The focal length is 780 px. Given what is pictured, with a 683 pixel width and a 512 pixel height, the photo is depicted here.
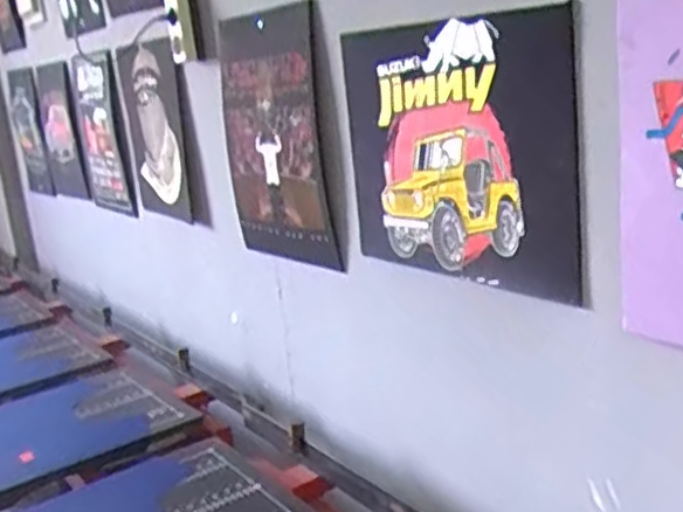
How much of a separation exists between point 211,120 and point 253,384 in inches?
20.45

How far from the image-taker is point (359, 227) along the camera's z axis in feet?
3.714

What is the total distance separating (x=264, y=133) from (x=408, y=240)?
33.8 centimetres

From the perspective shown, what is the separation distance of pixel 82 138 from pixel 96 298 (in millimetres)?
437

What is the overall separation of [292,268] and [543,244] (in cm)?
55.9

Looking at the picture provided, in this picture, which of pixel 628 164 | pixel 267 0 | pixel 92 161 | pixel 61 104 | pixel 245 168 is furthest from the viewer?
pixel 61 104

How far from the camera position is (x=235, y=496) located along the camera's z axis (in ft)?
3.670

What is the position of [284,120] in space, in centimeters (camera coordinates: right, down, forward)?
(-8.6, -20.4, 117.1)

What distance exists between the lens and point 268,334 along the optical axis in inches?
56.55

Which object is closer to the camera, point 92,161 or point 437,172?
point 437,172

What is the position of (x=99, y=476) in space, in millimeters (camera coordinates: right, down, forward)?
(-384, 351, 1244)

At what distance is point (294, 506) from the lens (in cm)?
109.1

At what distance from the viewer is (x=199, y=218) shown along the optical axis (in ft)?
5.142

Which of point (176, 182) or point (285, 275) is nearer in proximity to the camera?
point (285, 275)

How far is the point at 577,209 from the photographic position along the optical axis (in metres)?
0.803

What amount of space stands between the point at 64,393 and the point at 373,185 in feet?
2.953

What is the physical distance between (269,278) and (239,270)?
0.427 ft

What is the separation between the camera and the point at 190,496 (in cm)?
112.4

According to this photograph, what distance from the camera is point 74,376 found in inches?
66.31

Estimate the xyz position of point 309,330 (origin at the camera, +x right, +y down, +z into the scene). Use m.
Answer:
(-0.057, 0.131, 1.372)

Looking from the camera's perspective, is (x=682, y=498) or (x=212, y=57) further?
(x=212, y=57)

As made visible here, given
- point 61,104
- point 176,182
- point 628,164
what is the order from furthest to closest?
point 61,104 → point 176,182 → point 628,164

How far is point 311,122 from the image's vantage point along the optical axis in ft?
3.743
